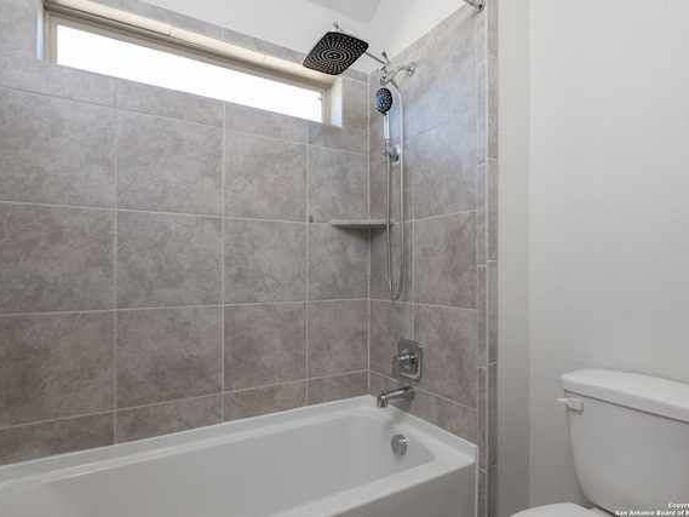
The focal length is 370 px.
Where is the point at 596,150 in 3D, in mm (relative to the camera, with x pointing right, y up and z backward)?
(847, 363, -1278)

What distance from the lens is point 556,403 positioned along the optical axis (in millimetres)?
1364

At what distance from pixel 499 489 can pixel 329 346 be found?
0.88 metres

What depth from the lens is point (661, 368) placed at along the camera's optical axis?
112 centimetres

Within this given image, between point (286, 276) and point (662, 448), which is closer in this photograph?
point (662, 448)

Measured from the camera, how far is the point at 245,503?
1.49m

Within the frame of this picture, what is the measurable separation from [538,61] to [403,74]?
552 mm

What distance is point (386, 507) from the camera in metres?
1.13

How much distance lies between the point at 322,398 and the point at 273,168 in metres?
1.11

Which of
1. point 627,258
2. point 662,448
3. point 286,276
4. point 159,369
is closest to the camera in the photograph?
point 662,448

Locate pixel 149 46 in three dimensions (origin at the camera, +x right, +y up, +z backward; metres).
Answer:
(-0.83, 0.90, -1.55)

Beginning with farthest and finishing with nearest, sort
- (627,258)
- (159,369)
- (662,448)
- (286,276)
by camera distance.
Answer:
(286,276), (159,369), (627,258), (662,448)

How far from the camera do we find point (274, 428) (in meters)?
1.63

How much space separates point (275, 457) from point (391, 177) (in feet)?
4.47

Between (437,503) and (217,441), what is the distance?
87 centimetres

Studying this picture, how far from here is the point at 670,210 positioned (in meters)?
1.11

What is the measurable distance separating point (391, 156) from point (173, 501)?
168 centimetres

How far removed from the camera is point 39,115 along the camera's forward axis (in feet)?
4.05

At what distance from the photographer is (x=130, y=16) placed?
1.42 metres

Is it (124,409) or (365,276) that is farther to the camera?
(365,276)

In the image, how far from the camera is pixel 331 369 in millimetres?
1814

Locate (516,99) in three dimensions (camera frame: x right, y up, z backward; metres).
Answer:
(0.65, 0.60, -1.43)
